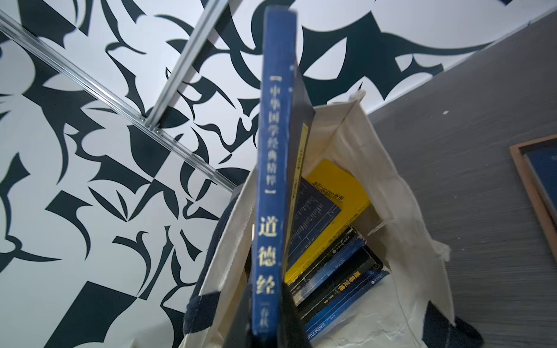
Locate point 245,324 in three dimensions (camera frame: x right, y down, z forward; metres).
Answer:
(-0.011, 0.047, 0.067)

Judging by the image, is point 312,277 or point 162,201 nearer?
point 312,277

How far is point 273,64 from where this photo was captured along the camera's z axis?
6.0 centimetres

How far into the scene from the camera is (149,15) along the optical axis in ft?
1.583

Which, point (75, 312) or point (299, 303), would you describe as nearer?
point (299, 303)

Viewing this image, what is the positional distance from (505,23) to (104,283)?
41.29 inches

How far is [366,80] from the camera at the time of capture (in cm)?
50.6

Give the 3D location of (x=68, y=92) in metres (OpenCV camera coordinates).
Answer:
(-0.657, -0.239, 0.603)

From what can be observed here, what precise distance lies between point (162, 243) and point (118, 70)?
533 millimetres

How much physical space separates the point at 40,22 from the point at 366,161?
90.8cm

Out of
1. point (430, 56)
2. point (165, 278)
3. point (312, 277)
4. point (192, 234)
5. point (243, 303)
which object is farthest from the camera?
point (192, 234)

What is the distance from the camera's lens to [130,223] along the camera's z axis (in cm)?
62.1

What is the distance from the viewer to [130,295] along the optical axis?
1.868 ft

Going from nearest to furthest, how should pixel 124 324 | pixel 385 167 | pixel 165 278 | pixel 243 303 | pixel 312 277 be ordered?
pixel 243 303 → pixel 385 167 → pixel 312 277 → pixel 124 324 → pixel 165 278

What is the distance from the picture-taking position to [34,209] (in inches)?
18.91

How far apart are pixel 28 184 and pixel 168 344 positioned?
567mm

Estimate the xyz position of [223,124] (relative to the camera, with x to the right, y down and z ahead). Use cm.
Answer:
(-19.6, -15.9, 70.3)

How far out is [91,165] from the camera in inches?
23.34

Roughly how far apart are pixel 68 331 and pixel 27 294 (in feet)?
0.407

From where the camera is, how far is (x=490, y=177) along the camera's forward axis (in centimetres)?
28.6

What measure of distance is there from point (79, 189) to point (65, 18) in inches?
17.08

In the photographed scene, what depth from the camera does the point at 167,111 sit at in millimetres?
711

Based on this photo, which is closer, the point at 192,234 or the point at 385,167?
the point at 385,167
